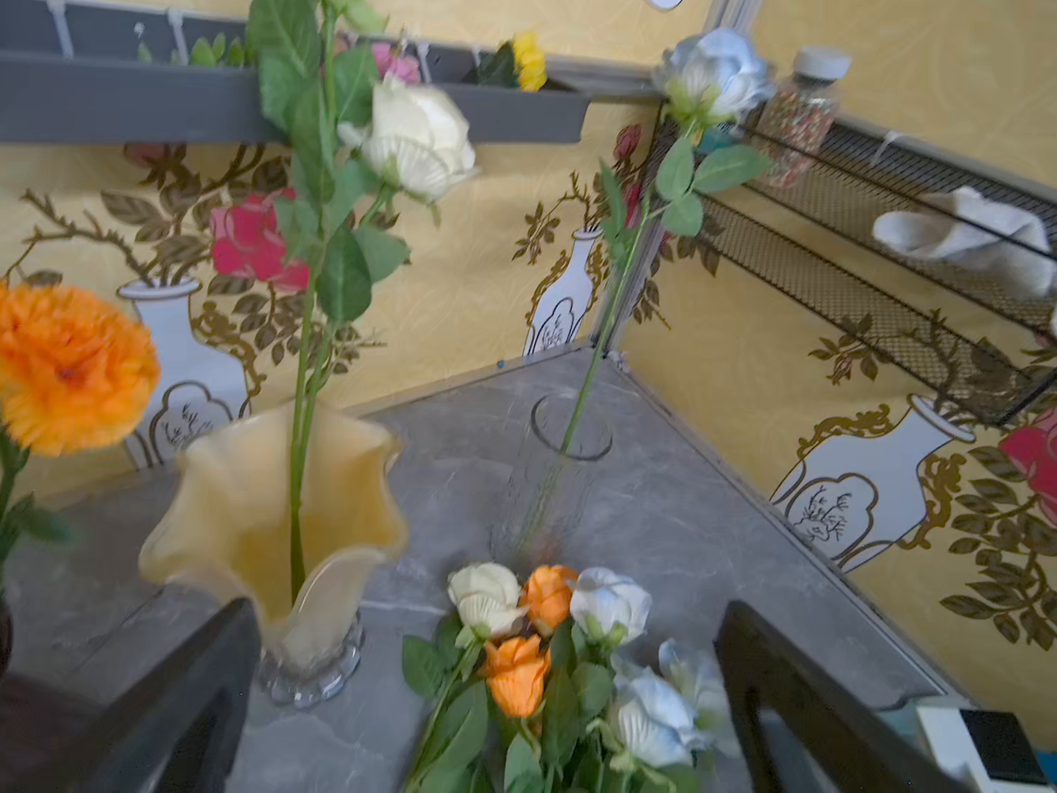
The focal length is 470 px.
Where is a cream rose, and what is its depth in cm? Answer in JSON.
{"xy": [418, 150], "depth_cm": 26.5}
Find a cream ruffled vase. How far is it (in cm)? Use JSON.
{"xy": [241, 488], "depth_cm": 31.6}
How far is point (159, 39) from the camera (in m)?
0.31
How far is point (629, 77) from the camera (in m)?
0.56
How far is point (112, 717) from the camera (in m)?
0.07
